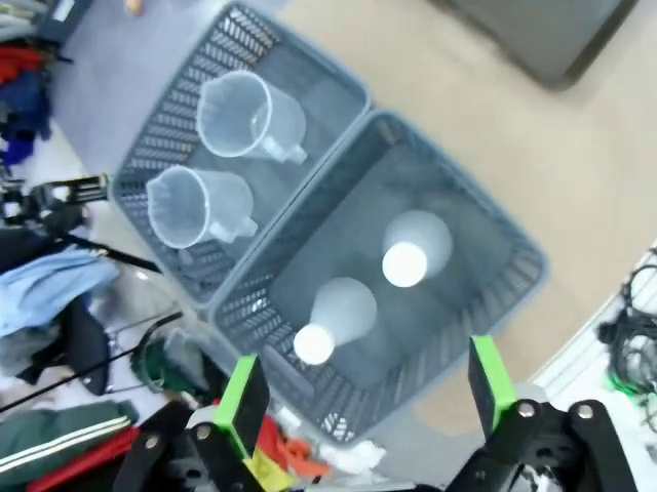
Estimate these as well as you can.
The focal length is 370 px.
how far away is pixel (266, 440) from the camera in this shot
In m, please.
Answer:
The depth is 1.359 m.
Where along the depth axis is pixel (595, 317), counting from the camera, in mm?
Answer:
The camera is 505 mm from pixel (595, 317).
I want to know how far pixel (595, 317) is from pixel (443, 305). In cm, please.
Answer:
It comes to 30.9 cm.
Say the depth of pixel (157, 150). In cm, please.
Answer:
About 45.6 cm from the camera.
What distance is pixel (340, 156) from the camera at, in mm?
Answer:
Roughly 340 mm.
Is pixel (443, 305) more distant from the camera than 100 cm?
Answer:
No.
